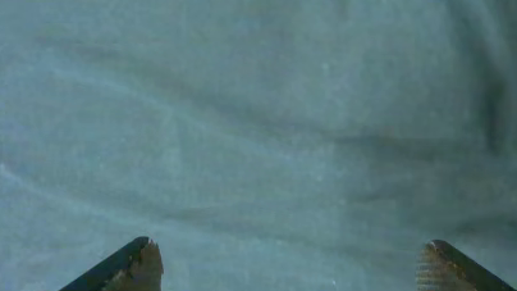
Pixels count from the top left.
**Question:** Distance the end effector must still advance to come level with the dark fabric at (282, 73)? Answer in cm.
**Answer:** 14

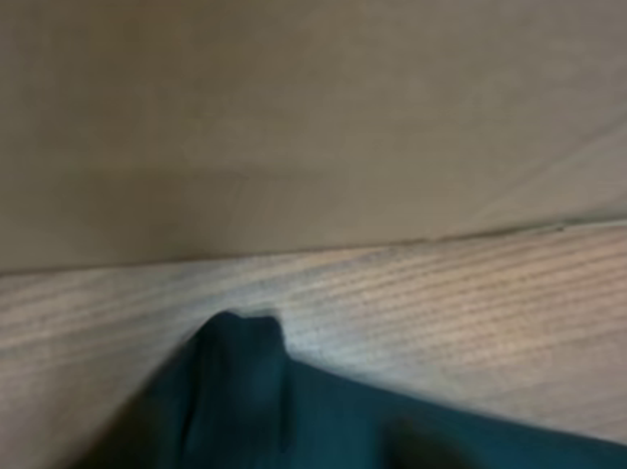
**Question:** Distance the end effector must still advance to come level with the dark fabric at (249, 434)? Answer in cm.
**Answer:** 10

